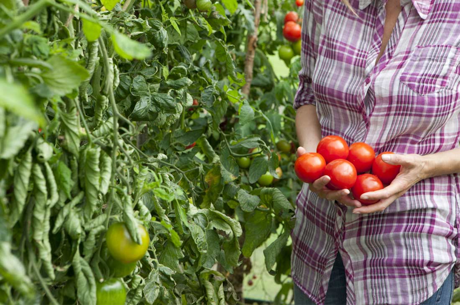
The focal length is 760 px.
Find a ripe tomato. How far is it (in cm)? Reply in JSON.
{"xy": [126, 243], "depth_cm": 109.5}
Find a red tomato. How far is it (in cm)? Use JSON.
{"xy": [341, 174], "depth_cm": 153.7}
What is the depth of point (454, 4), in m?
1.540
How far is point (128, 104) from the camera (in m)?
1.526
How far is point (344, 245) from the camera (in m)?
1.658
